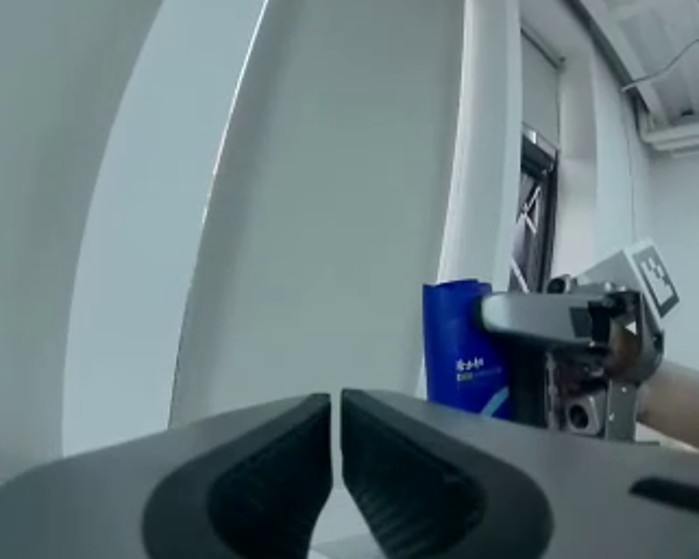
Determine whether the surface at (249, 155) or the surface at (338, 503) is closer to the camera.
The surface at (249, 155).
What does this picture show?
A wrist-camera view past dark gripper fingers shows another gripper device, with a person's arm behind it, at a blue item with white lettering, in front of pale walls and panels.
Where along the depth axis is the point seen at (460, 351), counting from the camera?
I'd say 19.4 centimeters.
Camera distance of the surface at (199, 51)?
Somewhere near 49.2 centimeters.
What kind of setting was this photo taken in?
It was taken indoors, in a room with pale walls, tall pale panels and a window.
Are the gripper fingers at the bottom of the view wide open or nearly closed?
Nearly closed
